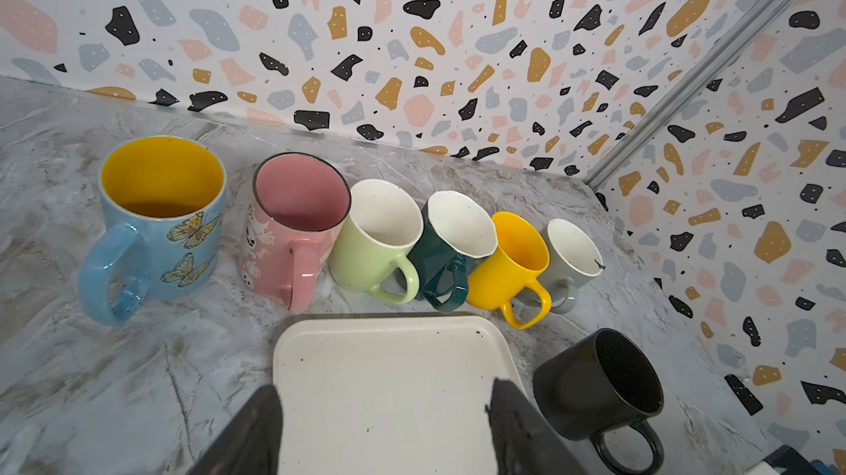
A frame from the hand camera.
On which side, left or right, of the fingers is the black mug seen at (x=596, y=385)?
right
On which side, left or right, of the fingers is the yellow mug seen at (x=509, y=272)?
right
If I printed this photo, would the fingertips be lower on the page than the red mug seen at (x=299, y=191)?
yes
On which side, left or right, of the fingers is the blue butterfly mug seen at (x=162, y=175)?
left
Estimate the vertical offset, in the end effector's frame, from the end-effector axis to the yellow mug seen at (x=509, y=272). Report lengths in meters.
down 0.167 meters
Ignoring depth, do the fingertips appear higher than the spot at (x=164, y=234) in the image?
no
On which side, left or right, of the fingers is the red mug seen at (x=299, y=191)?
left
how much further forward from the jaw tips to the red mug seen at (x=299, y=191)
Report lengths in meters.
about 0.268 meters
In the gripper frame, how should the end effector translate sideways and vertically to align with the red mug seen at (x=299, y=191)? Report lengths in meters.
left 0.085 meters, then down 0.070 meters
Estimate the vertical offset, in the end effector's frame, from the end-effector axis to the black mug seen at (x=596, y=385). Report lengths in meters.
down 0.229 meters
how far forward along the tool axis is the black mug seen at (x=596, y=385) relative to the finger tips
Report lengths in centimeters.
about 18.1 centimeters
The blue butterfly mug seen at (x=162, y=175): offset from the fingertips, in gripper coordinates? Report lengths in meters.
left 0.192 meters, then down 0.037 meters, then forward 0.231 meters
